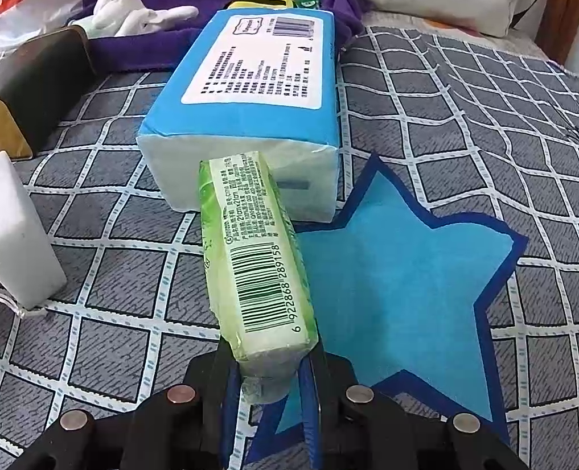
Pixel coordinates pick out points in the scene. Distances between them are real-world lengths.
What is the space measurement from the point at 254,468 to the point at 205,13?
439mm

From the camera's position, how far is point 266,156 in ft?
0.47

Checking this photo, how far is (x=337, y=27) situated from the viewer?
0.769 feet

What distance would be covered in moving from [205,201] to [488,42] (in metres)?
0.43

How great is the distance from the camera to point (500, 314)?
14.3 centimetres

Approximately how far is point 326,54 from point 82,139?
0.597 ft

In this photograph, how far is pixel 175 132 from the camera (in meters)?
0.14

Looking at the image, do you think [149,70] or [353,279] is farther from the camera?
[149,70]

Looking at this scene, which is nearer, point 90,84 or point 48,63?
point 48,63

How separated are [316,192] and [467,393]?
0.11 meters

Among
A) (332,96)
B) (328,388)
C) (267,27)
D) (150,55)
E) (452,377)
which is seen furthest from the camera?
(150,55)

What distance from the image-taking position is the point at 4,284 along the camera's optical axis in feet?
0.39

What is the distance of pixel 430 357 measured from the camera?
133mm

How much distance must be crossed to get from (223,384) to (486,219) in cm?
15.9

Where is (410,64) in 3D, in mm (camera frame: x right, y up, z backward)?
(111, 155, -279)

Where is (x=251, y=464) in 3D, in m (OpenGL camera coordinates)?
(-0.013, -0.086, -0.111)

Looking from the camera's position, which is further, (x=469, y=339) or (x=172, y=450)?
(x=469, y=339)

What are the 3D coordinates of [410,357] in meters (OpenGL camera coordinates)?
(0.050, -0.050, -0.133)

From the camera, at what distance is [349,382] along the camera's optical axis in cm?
8.4

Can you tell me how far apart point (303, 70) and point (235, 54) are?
0.04 meters

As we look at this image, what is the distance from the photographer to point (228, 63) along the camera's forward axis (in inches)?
6.57

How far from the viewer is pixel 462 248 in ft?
0.53

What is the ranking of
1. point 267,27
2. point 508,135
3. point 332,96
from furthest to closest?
point 508,135 > point 267,27 > point 332,96
